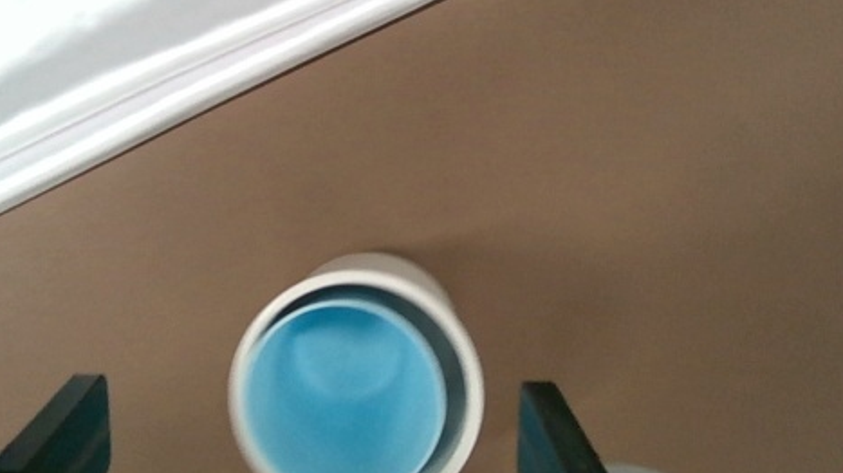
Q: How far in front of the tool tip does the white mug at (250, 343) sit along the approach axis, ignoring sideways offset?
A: 10.0 cm
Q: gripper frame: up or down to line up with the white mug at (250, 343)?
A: down
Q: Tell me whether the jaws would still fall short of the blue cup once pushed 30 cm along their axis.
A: no
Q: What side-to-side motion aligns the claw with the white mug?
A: left 3.2 cm
